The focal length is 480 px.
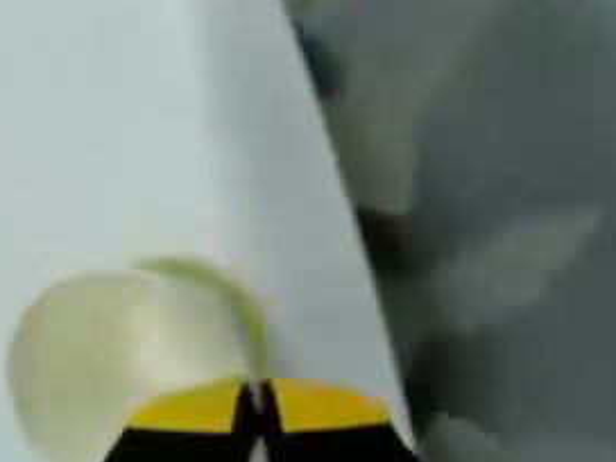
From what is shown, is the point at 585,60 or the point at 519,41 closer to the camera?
the point at 585,60

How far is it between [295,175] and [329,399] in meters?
0.171

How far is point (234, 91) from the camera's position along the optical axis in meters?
0.271

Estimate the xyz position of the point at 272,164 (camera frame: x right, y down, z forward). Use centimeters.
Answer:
(-1.9, -3.6, 26.2)

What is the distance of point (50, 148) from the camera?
0.254m

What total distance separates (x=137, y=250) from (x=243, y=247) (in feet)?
0.186

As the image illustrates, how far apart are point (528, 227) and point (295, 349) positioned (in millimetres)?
127

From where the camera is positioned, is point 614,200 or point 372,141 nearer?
point 614,200

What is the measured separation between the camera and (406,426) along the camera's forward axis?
9.22 inches

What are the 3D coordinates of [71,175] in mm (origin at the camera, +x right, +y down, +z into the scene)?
(-134, -30, 251)

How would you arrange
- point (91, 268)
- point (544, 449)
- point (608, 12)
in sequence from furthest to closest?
point (91, 268) → point (544, 449) → point (608, 12)

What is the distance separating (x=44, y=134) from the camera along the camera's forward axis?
10.05 inches

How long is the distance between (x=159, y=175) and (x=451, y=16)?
174mm

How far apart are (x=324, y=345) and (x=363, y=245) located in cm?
5.6

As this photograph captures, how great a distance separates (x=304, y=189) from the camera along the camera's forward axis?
0.854 ft

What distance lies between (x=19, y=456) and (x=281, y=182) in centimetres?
21.4

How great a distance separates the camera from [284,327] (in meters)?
0.241

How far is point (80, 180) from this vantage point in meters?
0.251

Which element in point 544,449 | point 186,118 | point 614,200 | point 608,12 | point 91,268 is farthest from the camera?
point 186,118

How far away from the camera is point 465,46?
208 mm

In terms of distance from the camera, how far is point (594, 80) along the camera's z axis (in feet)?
0.539

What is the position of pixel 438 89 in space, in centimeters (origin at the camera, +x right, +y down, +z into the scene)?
(6.6, -6.8, 22.7)

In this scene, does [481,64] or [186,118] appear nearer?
[481,64]
